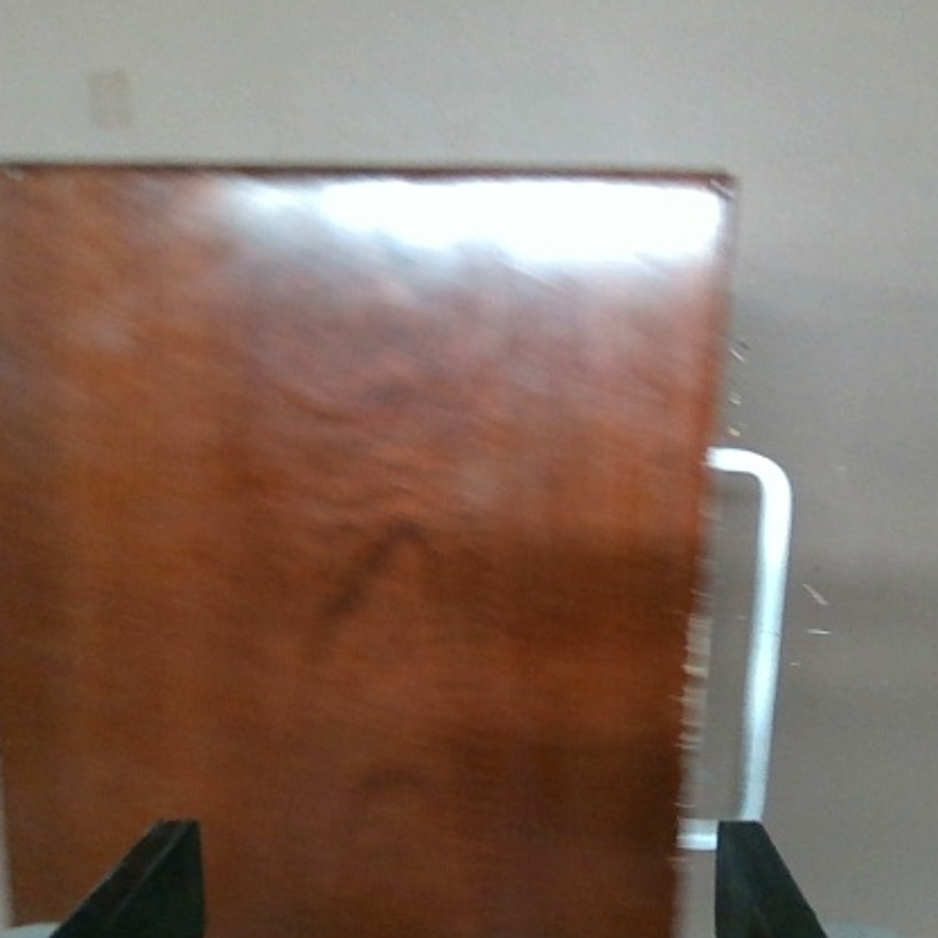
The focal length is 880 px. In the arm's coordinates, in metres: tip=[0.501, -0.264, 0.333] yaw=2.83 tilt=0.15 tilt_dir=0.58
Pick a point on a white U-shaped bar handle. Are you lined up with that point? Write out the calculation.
White U-shaped bar handle: pixel (731, 461)
Where the gripper would land: (524, 624)
Gap right in the picture ≈ 0.097 m
Gap up in the picture ≈ 0.026 m
Picture right, in the arm's axes = (cos(yaw), sin(yaw)) = (cos(2.83), sin(2.83)) = (-0.952, 0.307)
Picture up, in the arm's axes = (-sin(yaw), cos(yaw)) = (-0.307, -0.952)
Move = gap right · picture right + gap up · picture up = 0.097 · (-0.952, 0.307) + 0.026 · (-0.307, -0.952) = (-0.100, 0.005) m
Target = tip + move = (0.501, -0.264) + (-0.100, 0.005) = (0.401, -0.259) m
Length of the move = √((-0.100)² + 0.005²) = 0.100 m
Lined up (within 0.02 m)? 0.100 ≥ 0.02, so no
